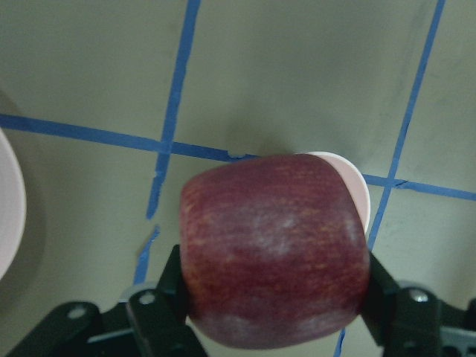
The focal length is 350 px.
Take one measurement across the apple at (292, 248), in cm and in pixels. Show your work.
True size ≈ 6.3 cm
Endpoints: (181, 266), (364, 237)
Size in pixels = sqrt((364 - 181)^2 + (266 - 237)^2) = 185 px
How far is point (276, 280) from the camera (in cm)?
10.5
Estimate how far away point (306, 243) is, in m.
0.108
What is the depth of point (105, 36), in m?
0.253
